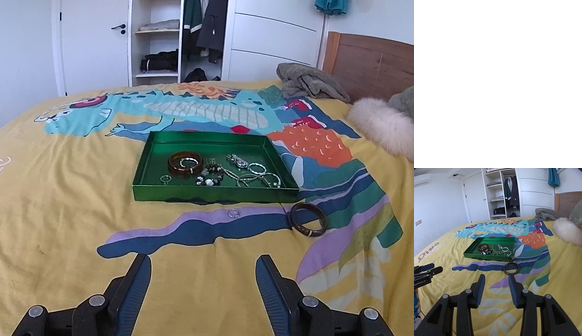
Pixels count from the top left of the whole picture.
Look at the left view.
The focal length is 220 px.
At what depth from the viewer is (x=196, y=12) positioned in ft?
4.52

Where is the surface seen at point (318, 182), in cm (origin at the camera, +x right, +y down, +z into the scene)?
(24.6, 2.5, 43.7)

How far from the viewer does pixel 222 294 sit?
0.24 metres

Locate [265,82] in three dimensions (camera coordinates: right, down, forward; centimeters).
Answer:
(34.7, -52.9, 123.1)

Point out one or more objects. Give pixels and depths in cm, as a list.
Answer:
- bed (20, 243): 25.5 cm

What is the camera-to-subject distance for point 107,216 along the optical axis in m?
0.34

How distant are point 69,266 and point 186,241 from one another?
18.3 cm

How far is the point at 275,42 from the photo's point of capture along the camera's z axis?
4.591 feet

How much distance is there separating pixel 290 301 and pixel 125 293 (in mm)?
67

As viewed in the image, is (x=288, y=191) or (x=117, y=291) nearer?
(x=117, y=291)

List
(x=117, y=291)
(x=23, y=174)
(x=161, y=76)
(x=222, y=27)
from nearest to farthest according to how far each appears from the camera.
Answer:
(x=117, y=291) < (x=23, y=174) < (x=222, y=27) < (x=161, y=76)

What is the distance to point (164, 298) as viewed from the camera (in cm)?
23.0

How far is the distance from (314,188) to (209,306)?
0.33 metres

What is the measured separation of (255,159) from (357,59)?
1027 millimetres

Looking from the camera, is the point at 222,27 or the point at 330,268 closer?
the point at 330,268

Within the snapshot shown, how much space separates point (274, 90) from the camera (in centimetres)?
103.3

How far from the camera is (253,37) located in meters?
1.39

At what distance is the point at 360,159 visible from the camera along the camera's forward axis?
1.424ft
